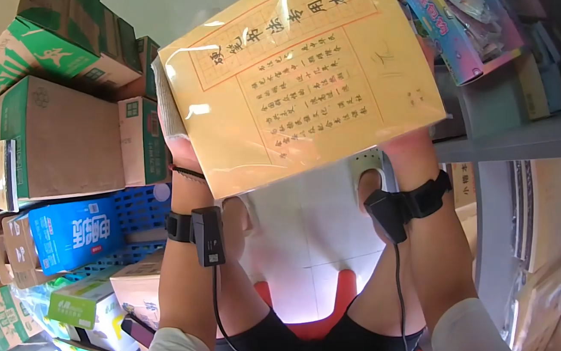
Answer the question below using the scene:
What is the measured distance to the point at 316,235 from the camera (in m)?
0.897

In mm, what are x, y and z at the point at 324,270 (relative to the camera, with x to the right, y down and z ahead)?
(160, 336, 883)

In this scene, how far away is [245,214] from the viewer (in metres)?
0.838

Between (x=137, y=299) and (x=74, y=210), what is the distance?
0.369 m

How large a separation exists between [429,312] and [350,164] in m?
0.604

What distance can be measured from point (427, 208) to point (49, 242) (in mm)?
869

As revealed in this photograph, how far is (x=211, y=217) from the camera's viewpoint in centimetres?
28.0

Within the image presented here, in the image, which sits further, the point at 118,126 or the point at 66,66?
the point at 118,126

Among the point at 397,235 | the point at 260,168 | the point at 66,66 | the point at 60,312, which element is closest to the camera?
the point at 260,168

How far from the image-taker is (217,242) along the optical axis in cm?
28.7

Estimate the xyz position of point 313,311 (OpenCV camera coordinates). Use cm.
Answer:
(13.5, 51.1, 89.8)

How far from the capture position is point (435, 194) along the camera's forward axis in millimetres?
265

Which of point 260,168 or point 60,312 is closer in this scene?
point 260,168

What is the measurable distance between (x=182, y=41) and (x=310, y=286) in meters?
0.878

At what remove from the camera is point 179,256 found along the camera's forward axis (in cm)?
30.5

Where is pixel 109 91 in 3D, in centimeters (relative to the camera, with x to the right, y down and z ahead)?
(-45.8, -22.2, 57.4)

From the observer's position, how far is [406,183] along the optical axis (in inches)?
10.95

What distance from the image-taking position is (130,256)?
0.927 meters

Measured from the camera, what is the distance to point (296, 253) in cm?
90.8

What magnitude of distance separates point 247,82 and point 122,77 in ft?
1.732

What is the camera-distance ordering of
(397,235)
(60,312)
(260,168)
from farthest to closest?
(60,312) → (397,235) → (260,168)

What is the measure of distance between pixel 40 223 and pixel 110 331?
0.368 m
